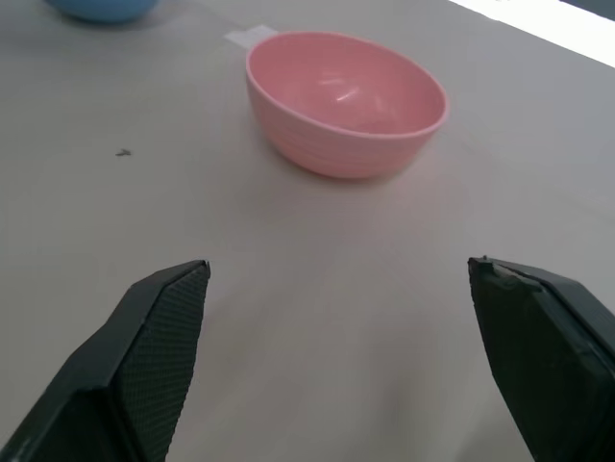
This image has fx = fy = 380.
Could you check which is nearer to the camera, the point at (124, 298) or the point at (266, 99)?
the point at (124, 298)
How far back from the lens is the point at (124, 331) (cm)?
roughly 6.4 centimetres
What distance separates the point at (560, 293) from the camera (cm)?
roughly 7.0 centimetres
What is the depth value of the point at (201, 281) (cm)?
roughly 9.7 centimetres
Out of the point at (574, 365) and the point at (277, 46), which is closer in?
the point at (574, 365)
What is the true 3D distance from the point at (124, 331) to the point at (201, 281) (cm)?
roughly 3.4 centimetres
